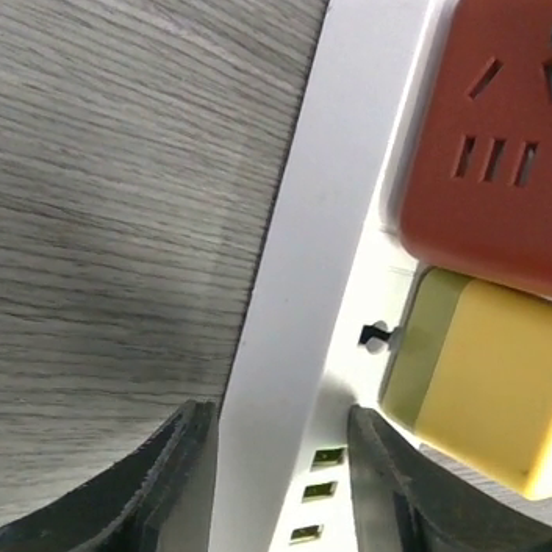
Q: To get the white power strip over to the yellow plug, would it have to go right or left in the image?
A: right
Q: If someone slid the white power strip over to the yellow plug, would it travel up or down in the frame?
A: down
